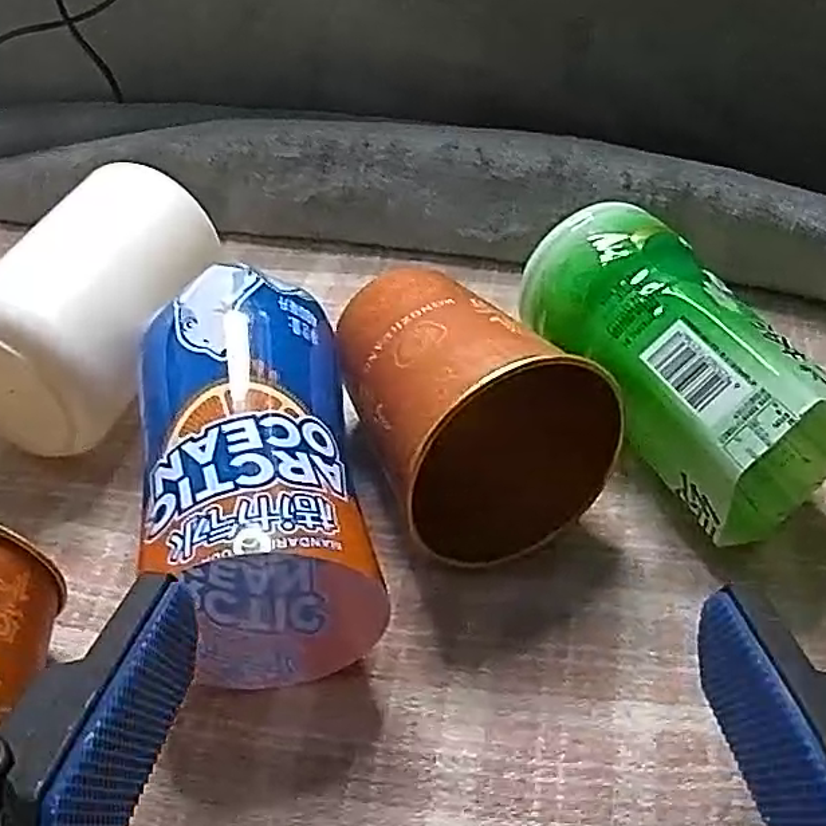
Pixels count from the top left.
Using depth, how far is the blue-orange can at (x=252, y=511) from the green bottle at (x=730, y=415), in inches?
approximately 5.2 in
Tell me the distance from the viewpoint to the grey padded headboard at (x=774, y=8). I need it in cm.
approximately 32.1 cm
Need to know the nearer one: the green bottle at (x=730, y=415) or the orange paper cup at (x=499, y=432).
the green bottle
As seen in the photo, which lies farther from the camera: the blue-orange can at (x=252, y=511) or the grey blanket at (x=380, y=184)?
the grey blanket
